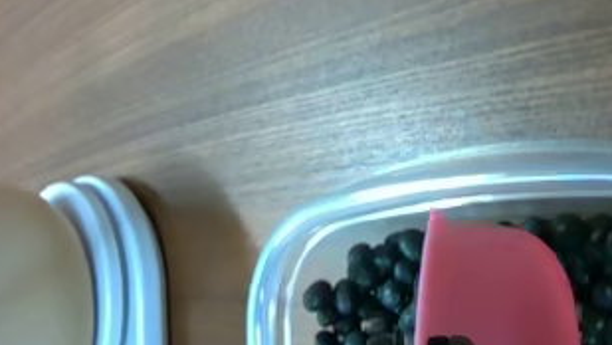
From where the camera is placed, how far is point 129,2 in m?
0.452

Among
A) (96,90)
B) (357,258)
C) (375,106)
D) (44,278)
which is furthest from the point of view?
(96,90)

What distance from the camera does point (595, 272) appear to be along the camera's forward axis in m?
0.172

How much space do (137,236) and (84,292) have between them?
40 millimetres

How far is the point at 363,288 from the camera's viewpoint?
19.3 centimetres

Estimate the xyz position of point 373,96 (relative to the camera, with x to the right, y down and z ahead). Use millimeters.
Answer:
(30, -33, 275)

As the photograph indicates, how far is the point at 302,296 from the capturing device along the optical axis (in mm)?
208

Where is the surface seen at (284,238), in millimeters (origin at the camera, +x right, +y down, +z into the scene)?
(-5, 20, 200)

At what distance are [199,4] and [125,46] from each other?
8.9 cm

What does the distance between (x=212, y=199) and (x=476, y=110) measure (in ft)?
0.581

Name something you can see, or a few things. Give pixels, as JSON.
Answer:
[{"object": "clear tub", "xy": [549, 163]}, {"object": "scoop", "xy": [500, 332]}]

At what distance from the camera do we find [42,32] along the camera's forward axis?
22.26 inches

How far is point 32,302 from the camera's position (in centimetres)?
34.0

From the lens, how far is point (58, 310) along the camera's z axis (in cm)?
35.2

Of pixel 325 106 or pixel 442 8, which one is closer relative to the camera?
pixel 442 8

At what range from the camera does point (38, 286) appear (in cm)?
34.6

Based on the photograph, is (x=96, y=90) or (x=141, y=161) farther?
(x=96, y=90)

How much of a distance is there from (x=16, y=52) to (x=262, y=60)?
360mm
